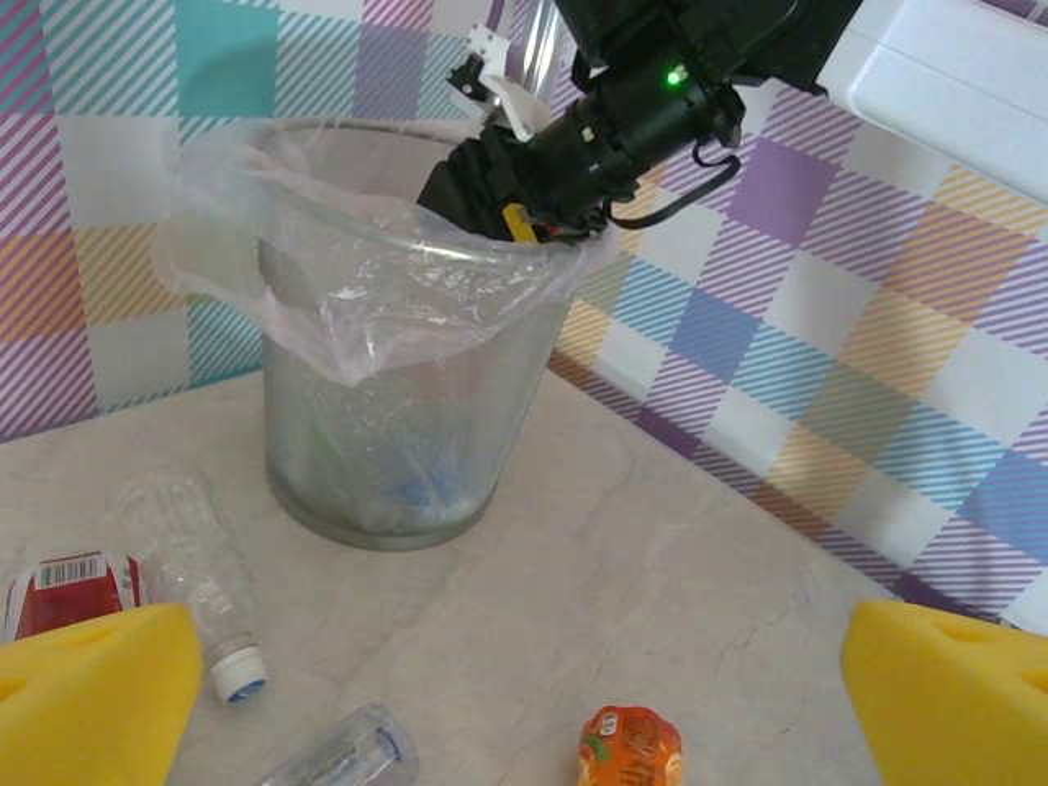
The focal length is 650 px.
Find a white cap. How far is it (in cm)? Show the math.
Pixel: (238, 675)
Edges: (229, 655), (250, 696)
Span in pixels = sqrt((250 - 229)^2 + (696 - 655)^2) = 46 px
Physical span: about 2.8 cm
Depth = focal length * physical span / span in pixels = 650 * 2.8 / 46 = 39.6 cm
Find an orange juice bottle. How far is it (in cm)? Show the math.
Pixel: (627, 745)
Edges: (580, 745), (680, 745)
Span in pixels = 680 - 580 = 100 px
Physical span: about 6.0 cm
Depth = focal length * physical span / span in pixels = 650 * 6.0 / 100 = 39.0 cm
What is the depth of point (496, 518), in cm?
59.2
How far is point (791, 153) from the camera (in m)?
0.65
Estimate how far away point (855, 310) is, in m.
0.66
